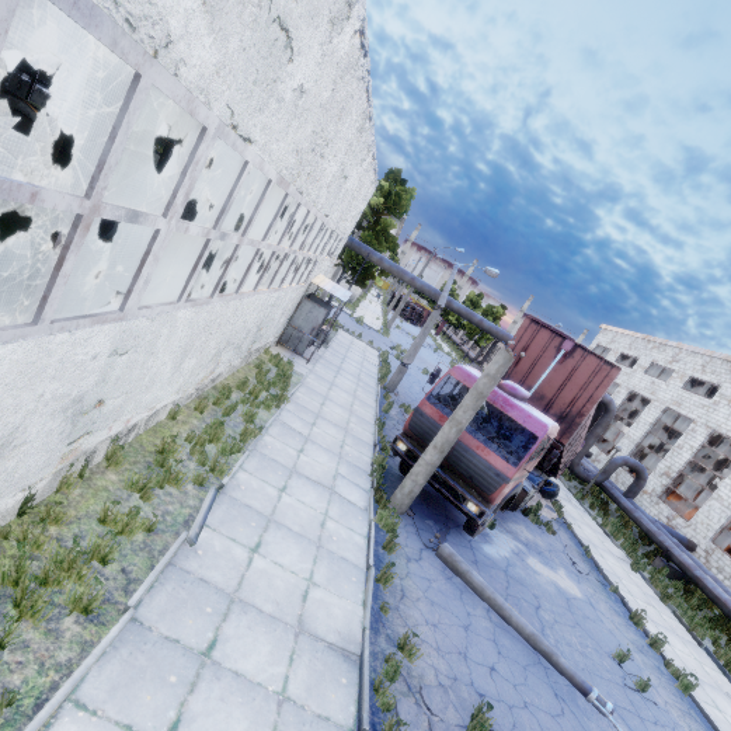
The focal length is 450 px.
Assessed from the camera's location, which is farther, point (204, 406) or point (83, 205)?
point (204, 406)

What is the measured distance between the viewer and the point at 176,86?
3.92 m

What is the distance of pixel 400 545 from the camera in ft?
31.6

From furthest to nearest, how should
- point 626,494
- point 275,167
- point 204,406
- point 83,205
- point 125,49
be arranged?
point 626,494 > point 204,406 > point 275,167 > point 83,205 > point 125,49

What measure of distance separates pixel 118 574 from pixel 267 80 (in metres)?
6.18

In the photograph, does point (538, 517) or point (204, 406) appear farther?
point (538, 517)

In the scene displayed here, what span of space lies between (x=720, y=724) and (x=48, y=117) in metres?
28.8

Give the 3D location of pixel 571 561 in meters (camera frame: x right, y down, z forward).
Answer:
(6.71, 6.41, 14.48)

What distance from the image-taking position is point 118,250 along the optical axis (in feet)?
58.2

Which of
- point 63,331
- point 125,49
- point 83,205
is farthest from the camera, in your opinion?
point 63,331

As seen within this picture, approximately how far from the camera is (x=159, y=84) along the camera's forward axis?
146 inches

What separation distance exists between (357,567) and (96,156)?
7271 mm

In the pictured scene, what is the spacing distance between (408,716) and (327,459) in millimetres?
6236

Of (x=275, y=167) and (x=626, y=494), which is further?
(x=626, y=494)

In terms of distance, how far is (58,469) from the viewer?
18.9 ft

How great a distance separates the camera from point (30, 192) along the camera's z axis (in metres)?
3.09

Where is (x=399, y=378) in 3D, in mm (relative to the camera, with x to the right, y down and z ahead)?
(1634, 641, 21723)

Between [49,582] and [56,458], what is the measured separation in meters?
1.46

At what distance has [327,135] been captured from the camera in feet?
29.2

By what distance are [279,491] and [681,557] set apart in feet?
60.9

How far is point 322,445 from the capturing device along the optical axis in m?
12.0

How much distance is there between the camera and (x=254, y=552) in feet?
23.1

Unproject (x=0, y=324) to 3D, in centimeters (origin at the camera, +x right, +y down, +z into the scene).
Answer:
(-294, -32, 362)
